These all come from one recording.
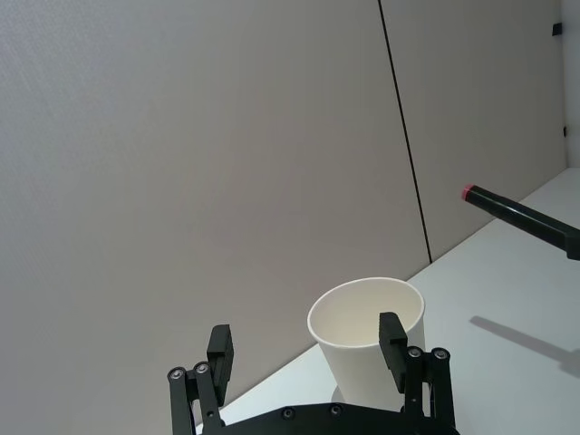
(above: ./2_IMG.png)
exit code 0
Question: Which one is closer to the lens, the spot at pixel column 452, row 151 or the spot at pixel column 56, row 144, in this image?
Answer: The spot at pixel column 56, row 144.

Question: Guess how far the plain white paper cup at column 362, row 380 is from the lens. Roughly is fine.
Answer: About 10 in.

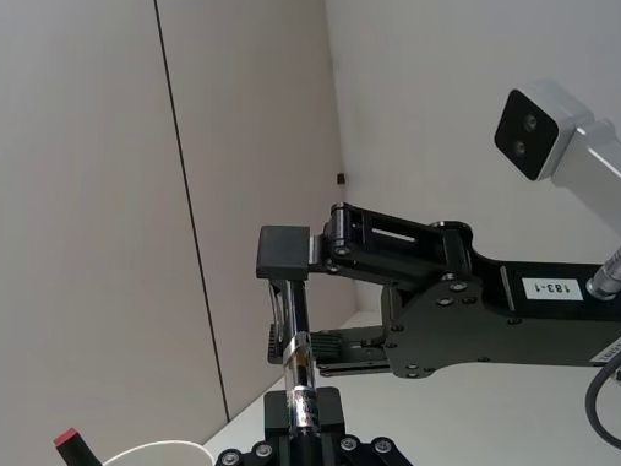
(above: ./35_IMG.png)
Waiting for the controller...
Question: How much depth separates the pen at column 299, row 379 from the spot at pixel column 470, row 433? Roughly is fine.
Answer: About 13 in.

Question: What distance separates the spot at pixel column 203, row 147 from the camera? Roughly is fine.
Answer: About 22 in.

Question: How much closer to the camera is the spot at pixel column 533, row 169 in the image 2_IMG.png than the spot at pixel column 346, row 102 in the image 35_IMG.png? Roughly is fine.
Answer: 8 in.

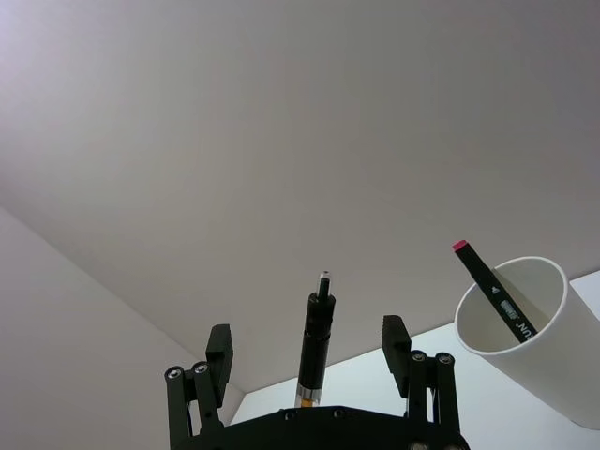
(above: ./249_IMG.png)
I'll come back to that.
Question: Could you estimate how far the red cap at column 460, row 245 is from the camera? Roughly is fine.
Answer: About 12 in.

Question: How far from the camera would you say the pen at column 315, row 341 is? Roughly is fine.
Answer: About 6 in.

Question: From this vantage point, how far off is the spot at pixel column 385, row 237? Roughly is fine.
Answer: About 17 in.

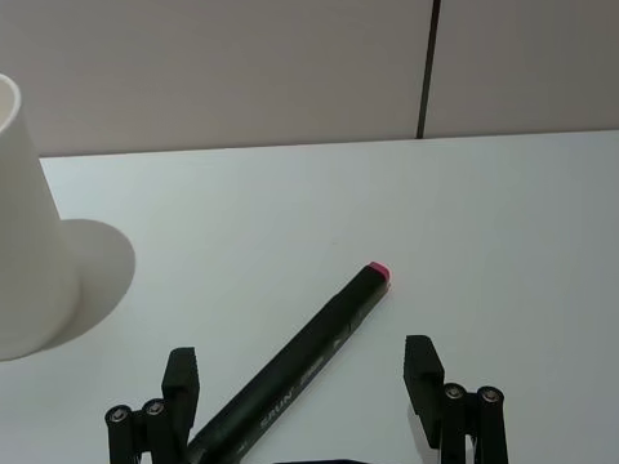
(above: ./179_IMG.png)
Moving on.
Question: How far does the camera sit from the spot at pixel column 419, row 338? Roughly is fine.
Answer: About 7 in.

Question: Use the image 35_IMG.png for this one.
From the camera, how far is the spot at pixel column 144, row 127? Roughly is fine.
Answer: About 19 in.

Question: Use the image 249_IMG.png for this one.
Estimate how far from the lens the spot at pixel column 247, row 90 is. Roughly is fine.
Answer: About 15 in.

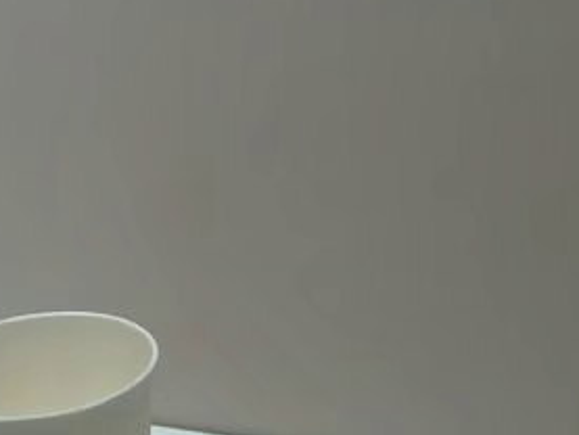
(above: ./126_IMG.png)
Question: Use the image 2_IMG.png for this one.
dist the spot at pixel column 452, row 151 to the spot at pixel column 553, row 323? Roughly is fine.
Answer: About 10 in.

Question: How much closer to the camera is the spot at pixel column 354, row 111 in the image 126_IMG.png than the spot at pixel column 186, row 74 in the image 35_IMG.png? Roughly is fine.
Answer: 5 in.

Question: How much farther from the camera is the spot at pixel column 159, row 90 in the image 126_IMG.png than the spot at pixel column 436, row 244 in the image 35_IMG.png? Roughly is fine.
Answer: 10 in.

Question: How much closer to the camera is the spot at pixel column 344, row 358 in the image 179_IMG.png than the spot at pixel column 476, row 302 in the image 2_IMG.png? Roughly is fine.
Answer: 7 in.

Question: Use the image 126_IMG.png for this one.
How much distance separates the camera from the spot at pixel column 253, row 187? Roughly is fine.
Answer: About 17 in.

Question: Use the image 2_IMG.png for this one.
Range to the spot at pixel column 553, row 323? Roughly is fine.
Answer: About 14 in.

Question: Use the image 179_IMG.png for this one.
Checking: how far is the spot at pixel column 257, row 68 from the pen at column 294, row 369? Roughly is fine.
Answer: About 7 in.

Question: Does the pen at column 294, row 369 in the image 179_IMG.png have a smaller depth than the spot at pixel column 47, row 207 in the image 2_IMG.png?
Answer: Yes.

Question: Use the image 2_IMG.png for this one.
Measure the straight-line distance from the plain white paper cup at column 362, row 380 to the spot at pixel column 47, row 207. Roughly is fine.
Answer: About 11 in.

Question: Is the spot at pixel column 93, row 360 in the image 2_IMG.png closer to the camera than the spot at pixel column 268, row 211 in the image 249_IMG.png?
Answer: Yes.

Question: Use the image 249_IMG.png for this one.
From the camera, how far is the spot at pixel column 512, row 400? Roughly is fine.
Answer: About 14 in.

